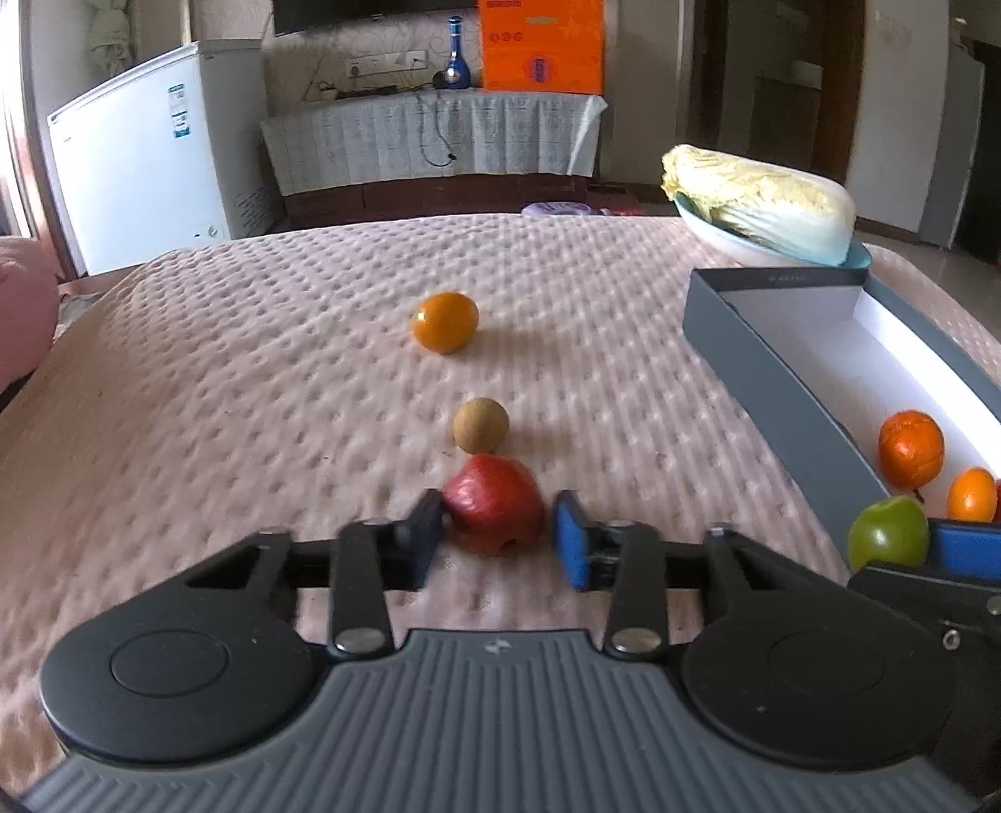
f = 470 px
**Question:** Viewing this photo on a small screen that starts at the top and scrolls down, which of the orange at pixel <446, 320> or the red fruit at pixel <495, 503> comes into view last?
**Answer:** the red fruit

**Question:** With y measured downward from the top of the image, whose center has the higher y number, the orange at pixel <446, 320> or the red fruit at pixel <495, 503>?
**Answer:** the red fruit

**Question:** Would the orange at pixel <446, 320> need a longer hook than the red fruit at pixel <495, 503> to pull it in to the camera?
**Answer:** yes

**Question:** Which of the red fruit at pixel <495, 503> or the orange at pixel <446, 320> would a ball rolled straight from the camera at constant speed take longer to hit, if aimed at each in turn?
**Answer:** the orange

